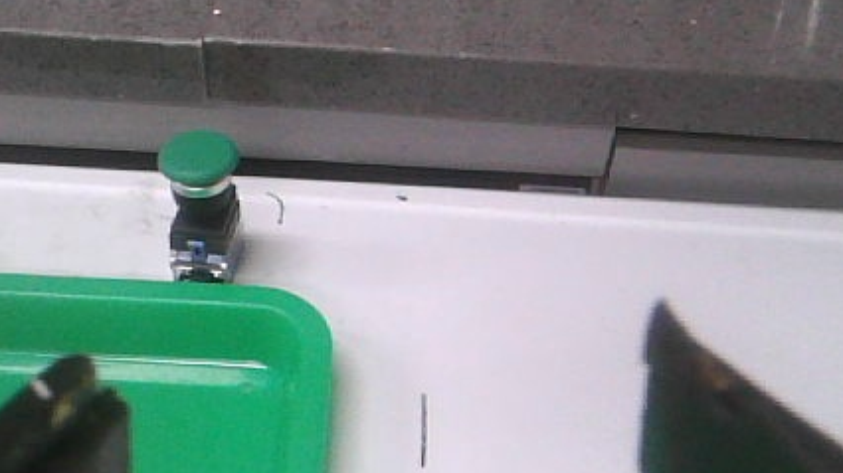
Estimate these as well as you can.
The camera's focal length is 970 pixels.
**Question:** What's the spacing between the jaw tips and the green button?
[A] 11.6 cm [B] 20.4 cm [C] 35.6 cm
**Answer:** C

